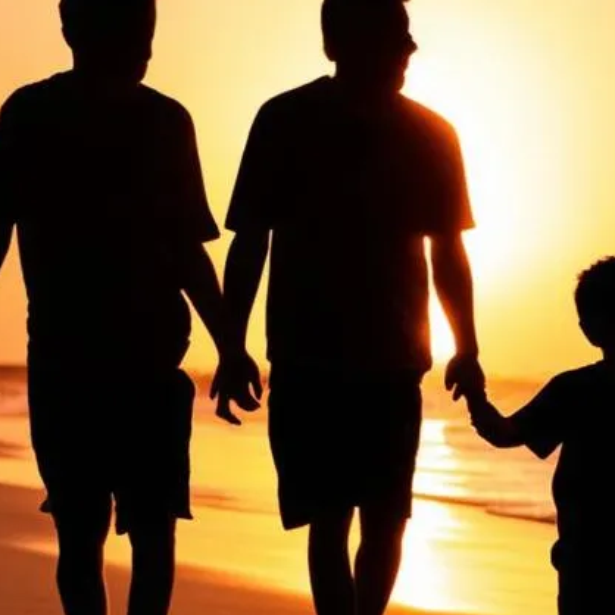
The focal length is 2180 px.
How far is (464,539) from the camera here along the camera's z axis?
13682 mm

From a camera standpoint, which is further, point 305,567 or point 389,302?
point 305,567

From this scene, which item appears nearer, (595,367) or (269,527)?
(595,367)

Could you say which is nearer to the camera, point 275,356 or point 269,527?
point 275,356

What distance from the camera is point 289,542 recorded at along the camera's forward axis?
41.0 ft

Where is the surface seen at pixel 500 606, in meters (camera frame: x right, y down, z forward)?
(0.86, 1.33, 9.76)

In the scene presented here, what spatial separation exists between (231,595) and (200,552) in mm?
2128

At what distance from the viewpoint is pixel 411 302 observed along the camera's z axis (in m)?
5.62

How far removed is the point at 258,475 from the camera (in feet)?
63.2

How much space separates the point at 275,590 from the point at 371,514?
4.17 meters

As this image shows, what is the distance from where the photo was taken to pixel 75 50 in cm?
531

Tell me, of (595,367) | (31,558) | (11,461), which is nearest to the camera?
(595,367)

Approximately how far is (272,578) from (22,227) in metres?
5.11

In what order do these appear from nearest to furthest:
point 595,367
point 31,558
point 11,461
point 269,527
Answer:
point 595,367, point 31,558, point 269,527, point 11,461

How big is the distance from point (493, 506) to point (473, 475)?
4278 millimetres

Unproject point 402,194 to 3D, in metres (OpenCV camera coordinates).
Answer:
(0.24, -0.29, 5.61)

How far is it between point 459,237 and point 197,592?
3.84m

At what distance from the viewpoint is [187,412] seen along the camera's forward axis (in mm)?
5264

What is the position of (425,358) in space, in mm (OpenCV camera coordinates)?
(305, 130, 5610)

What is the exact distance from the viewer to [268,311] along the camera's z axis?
18.6 ft

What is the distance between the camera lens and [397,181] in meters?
5.60

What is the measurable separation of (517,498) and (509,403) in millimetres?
56528

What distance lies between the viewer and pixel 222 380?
542cm
